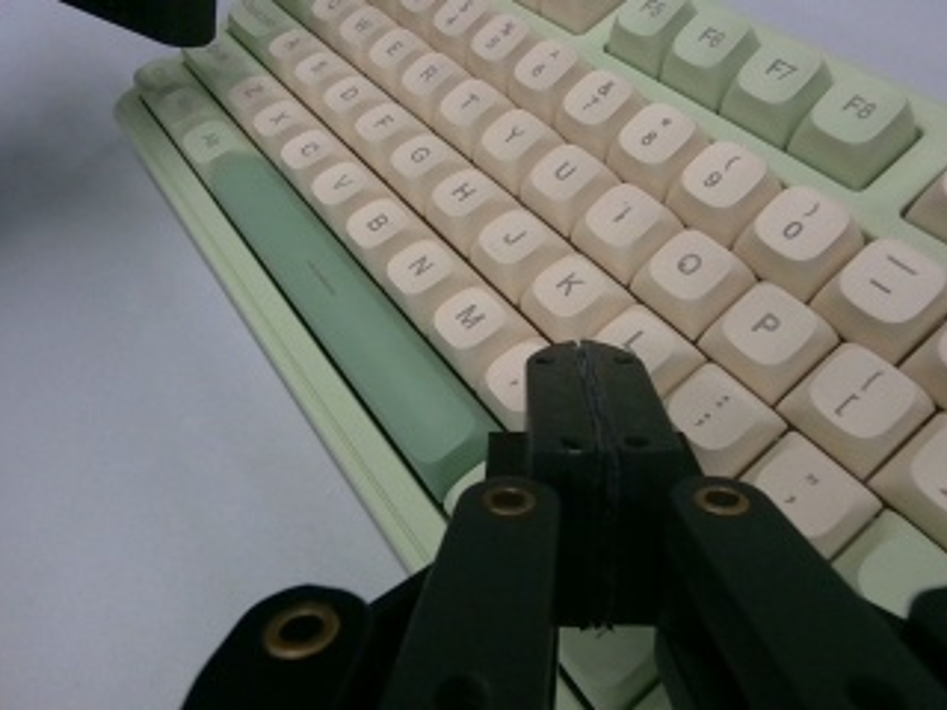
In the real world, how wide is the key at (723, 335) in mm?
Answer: 17 millimetres, roughly.
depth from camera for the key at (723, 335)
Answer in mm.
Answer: It's 116 millimetres away.
